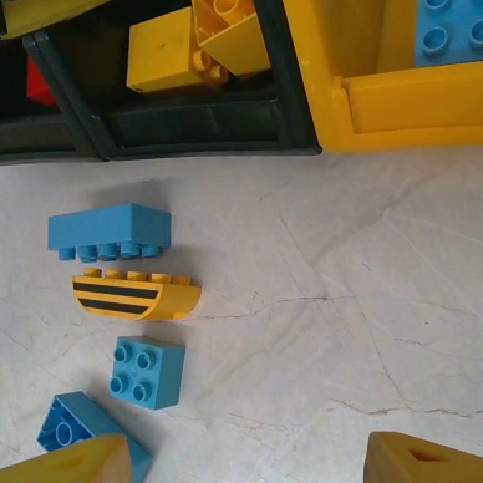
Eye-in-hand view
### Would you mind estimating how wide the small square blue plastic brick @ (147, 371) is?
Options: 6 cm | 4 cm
4 cm

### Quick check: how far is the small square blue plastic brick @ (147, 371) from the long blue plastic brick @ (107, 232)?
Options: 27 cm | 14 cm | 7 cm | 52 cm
7 cm

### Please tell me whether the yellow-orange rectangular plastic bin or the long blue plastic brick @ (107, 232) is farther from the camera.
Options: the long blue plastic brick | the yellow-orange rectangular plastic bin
the long blue plastic brick

